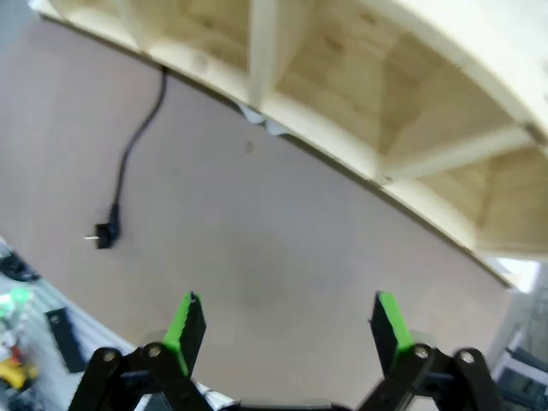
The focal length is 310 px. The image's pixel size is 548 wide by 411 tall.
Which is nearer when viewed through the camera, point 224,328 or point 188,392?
point 188,392

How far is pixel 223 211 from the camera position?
0.442 meters

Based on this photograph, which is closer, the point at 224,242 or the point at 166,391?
the point at 166,391

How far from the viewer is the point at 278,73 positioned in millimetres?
356

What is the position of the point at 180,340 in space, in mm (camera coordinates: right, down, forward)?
(-35, 46, 102)

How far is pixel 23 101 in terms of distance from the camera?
16.38 inches

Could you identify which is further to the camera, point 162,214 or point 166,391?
point 162,214

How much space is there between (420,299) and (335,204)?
0.713 ft

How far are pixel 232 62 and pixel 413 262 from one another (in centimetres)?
40.7

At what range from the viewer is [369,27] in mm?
404

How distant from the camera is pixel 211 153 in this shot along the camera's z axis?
0.445 m

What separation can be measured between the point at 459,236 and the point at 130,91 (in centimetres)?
55.3

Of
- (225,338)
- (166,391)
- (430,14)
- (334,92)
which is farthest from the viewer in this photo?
(225,338)

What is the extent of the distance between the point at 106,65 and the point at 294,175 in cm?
37.5

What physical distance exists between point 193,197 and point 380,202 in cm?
28.4

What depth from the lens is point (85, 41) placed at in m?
0.432

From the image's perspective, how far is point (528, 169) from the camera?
347 millimetres

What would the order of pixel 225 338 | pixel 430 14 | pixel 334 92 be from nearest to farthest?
pixel 430 14
pixel 334 92
pixel 225 338

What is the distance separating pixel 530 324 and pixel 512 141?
7.233ft

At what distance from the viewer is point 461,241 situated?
398mm

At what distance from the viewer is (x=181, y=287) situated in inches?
16.91

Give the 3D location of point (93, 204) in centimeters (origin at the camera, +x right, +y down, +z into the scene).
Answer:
(-28.5, -1.2, 42.2)

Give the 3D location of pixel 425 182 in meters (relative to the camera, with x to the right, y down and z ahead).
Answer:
(0.206, -0.041, 0.400)
